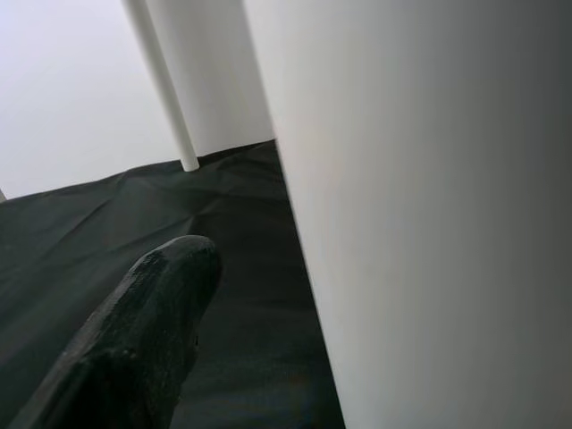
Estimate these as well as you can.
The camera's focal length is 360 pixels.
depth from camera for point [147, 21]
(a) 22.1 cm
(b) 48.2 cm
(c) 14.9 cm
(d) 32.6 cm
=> (b)
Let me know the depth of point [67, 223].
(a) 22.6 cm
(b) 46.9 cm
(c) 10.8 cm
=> (b)
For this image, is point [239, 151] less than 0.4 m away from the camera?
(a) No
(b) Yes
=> (a)
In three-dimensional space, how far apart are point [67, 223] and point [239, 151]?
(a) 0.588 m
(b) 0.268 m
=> (b)
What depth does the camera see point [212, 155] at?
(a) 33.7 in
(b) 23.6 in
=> (b)
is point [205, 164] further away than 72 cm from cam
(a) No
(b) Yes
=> (a)
